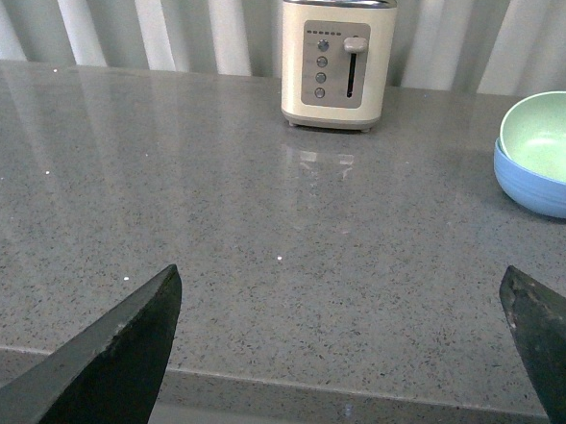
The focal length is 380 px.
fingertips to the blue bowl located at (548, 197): 35.7 cm.
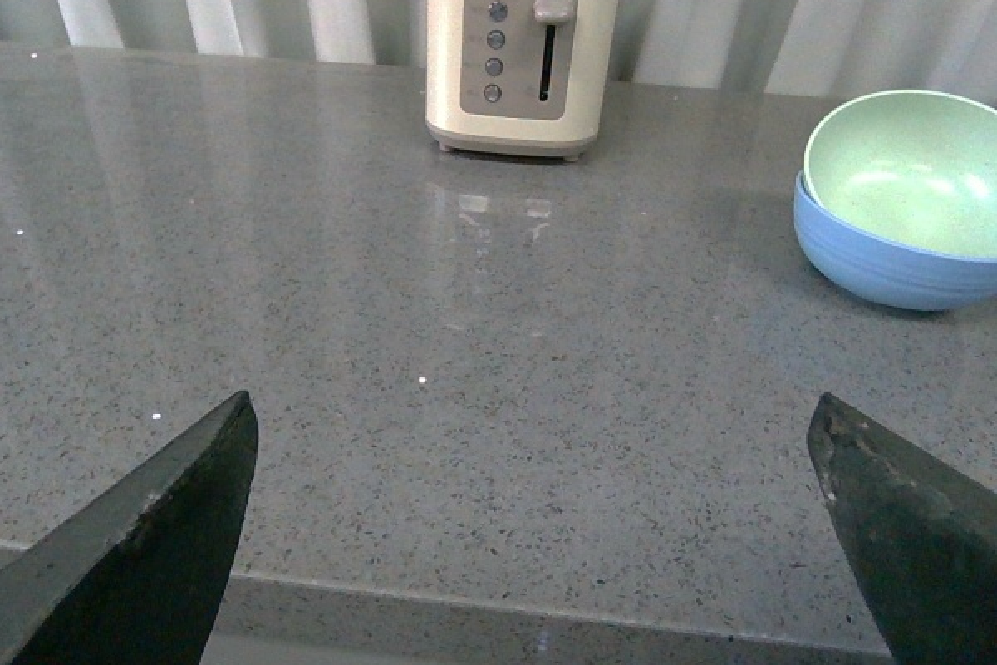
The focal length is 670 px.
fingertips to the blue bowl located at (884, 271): 35.5 cm.
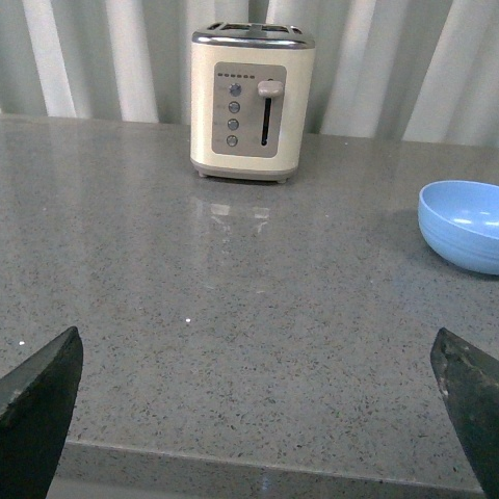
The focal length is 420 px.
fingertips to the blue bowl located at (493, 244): 34.8 cm.
